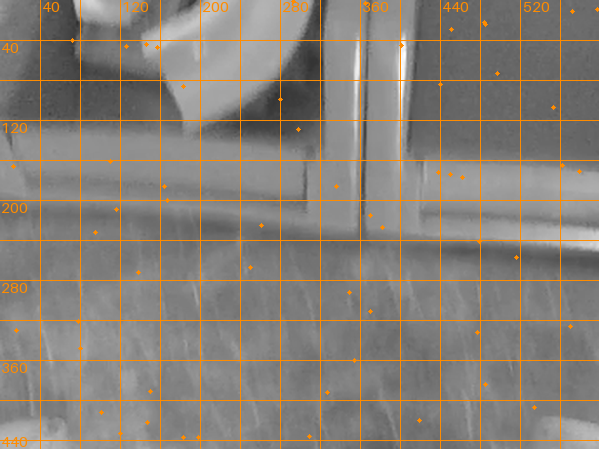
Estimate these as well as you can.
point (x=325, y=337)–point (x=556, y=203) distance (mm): 86
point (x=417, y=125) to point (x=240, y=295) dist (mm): 83
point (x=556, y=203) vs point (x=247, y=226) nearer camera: point (x=556, y=203)
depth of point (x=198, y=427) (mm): 227
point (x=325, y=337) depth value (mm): 225
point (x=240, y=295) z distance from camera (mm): 232
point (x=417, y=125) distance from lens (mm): 229
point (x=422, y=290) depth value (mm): 223
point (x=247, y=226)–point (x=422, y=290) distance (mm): 63
